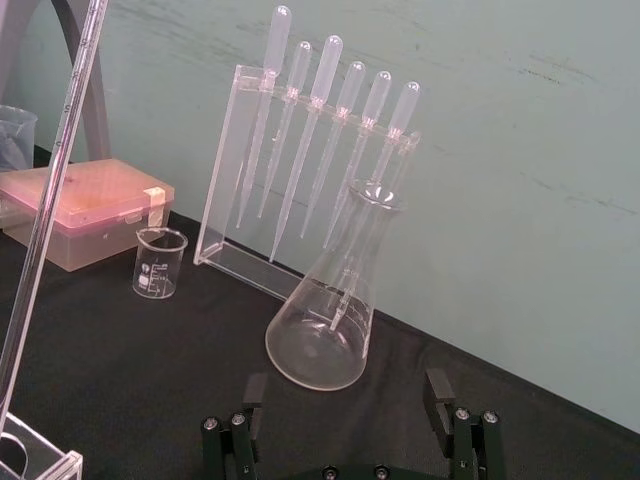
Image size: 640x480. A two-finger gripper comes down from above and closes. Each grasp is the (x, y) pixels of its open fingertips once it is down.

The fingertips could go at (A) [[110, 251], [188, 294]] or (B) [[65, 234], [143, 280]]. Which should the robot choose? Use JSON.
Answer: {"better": "A", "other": "finger_hits_object"}

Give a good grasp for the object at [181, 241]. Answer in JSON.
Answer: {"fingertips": [[119, 262], [195, 271]]}

